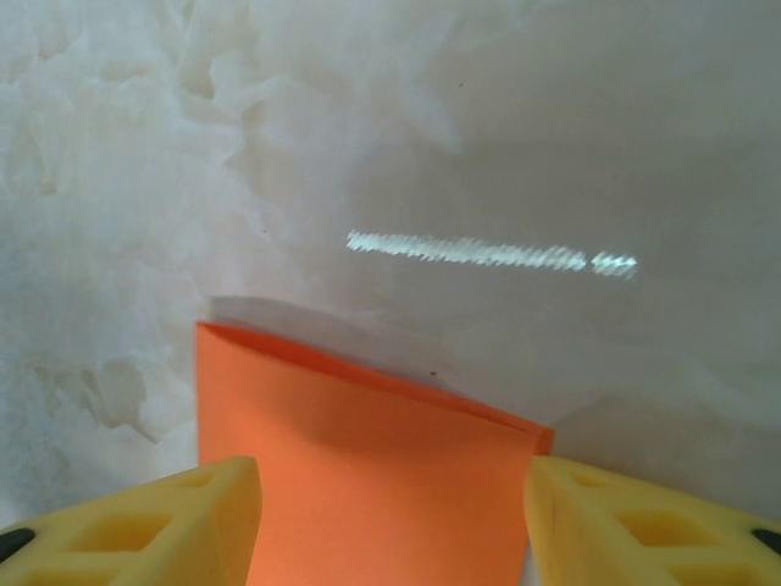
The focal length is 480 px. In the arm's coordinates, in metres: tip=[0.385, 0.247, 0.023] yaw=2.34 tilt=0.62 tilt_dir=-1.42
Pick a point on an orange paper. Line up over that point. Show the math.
Orange paper: at (392, 476)
Going straight down, the gripper lands at: (420, 457)
Error right in the picture: about -0.008 m
Error up in the picture: about -0.006 m
Picture right, in the arm's axes = (cos(yaw), sin(yaw)) = (cos(2.34), sin(2.34)) = (-0.696, 0.718)
Picture up, in the arm's axes = (-sin(yaw), cos(yaw)) = (-0.718, -0.696)
Move = error right * picture right + error up * picture up = -0.008 * (-0.696, 0.718) + (-0.006) * (-0.718, -0.696) = (0.010, -0.002) m
New position = tip + move = (0.385, 0.247) + (0.010, -0.002) = (0.395, 0.245) m
Length of the move = sqrt(0.010^2 + (-0.002)^2) = 0.010 m
Already lined up (within 0.02 m)? 0.010 < 0.02, so yes
